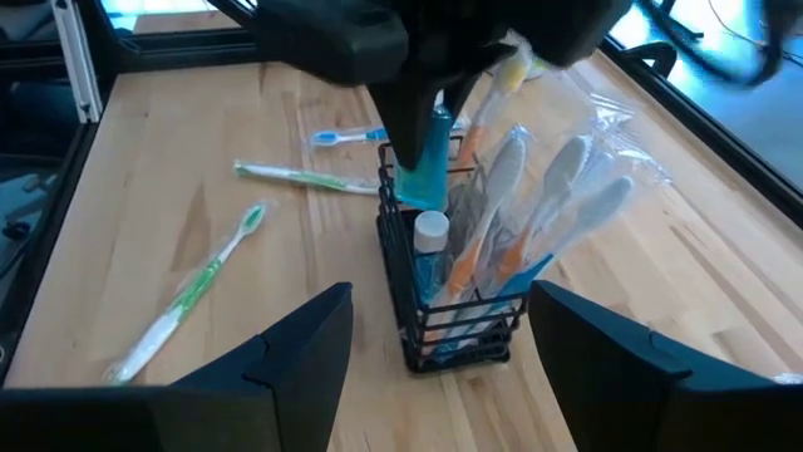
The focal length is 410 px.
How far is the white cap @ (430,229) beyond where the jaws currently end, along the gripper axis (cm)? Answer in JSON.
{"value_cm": 15.0}
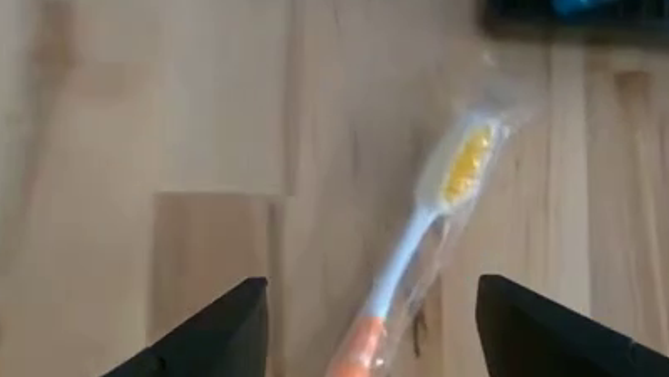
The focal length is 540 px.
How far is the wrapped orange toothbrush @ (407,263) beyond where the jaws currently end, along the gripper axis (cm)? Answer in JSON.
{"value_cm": 4.8}
